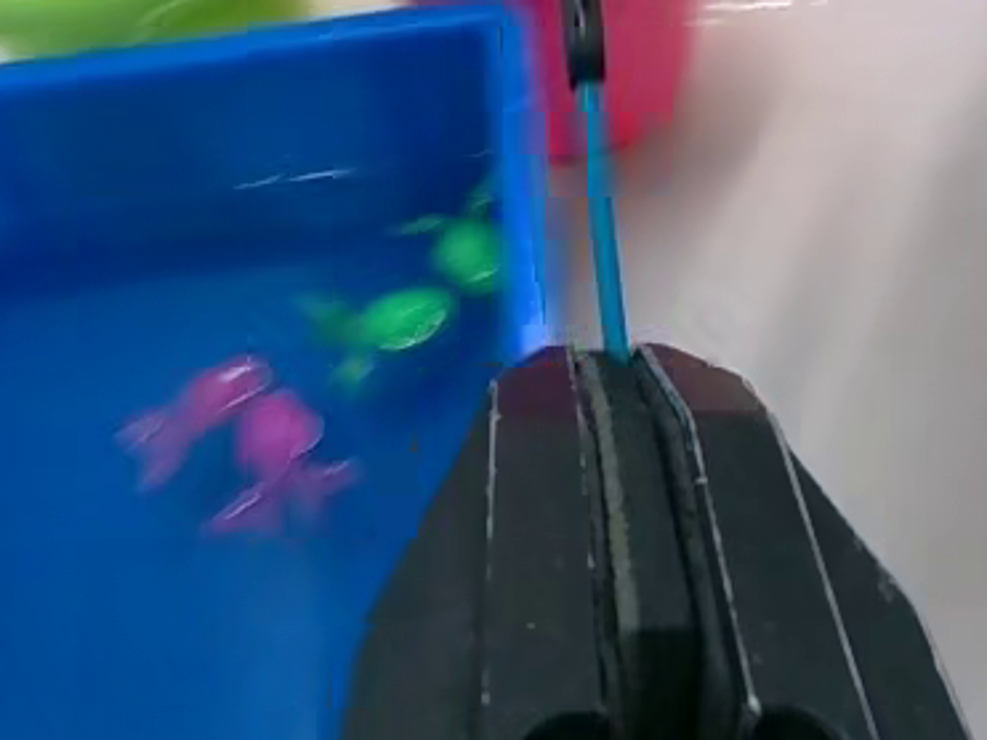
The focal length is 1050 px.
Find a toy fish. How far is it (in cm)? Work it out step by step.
Location: (166, 432)
Endpoints: (139, 457), (268, 367)
Apparent size = √((268 − 139)² + (457 − 367)²) = 157 px
Physical size ≈ 4.2 cm
Depth = focal length × physical size / apparent size = 1050 × 4.2 / 157 = 28.1 cm
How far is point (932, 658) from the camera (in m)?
0.060
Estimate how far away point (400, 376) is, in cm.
28.8
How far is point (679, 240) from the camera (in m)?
0.341
